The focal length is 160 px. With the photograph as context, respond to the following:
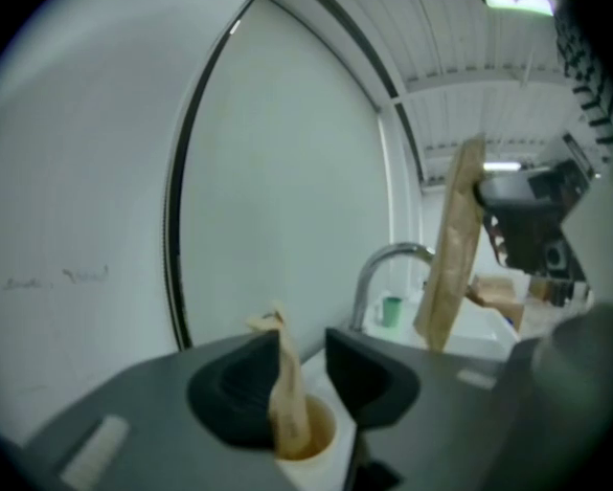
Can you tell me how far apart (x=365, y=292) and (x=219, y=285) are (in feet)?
0.865

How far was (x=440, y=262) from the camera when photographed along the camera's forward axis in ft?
0.299

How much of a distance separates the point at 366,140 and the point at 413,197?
60.76 inches

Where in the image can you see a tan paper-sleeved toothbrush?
[287, 402]

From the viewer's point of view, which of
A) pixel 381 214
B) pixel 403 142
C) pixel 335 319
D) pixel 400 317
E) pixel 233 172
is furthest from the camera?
pixel 403 142

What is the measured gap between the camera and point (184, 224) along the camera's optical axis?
23.0 centimetres

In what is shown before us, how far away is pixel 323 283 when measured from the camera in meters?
0.533

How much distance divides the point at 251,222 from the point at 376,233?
89.3 centimetres

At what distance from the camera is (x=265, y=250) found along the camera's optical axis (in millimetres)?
358

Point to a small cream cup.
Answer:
(319, 443)

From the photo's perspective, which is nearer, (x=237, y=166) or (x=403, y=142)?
(x=237, y=166)

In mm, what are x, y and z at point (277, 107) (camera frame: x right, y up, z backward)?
(-83, 421, -389)

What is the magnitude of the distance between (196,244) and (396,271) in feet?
4.966

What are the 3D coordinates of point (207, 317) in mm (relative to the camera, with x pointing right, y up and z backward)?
(-186, -135, -249)

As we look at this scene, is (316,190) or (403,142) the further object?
(403,142)

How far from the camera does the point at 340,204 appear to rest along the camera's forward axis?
2.090 feet

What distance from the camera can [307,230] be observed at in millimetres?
472

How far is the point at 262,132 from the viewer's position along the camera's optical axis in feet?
1.153

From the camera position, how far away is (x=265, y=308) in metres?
0.348
